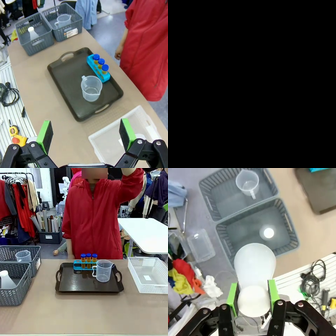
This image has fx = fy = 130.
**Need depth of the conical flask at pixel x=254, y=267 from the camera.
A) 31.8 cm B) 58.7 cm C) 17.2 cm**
C

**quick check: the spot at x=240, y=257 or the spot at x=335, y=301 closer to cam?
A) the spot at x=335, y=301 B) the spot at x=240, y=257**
B

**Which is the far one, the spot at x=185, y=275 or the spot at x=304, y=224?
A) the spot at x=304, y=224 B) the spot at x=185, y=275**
B

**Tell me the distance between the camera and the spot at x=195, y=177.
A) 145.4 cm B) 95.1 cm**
A

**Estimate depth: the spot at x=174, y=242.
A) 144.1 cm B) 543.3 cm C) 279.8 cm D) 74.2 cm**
A

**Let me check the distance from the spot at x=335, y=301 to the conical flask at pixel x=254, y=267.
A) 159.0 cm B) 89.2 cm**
B

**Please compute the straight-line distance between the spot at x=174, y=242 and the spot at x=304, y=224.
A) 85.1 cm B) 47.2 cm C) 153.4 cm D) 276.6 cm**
C

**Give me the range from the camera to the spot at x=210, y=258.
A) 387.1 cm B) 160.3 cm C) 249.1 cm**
B

